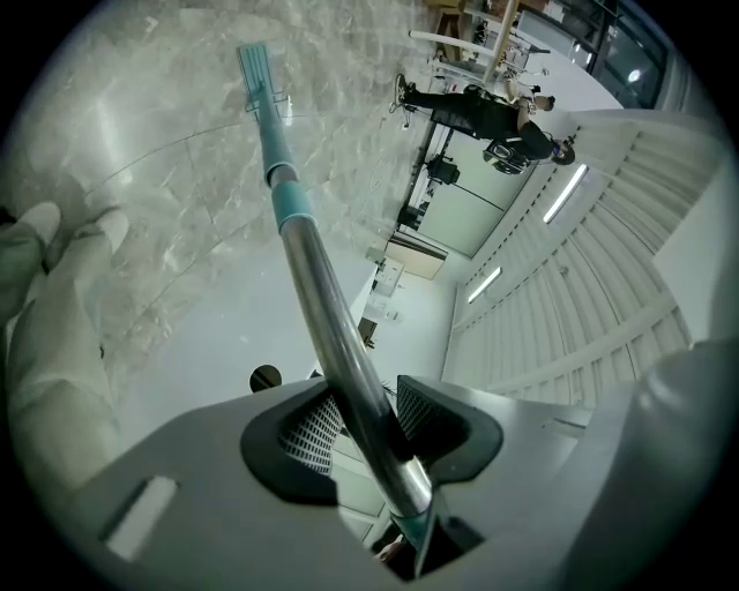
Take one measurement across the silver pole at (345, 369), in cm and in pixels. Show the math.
True size ≈ 2.7 cm
Endpoints: (327, 378), (368, 359)
Apparent size = √((368 − 327)² + (378 − 359)²) = 45 px
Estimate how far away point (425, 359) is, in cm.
407.0
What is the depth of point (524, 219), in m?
3.314
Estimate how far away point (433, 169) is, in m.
3.403
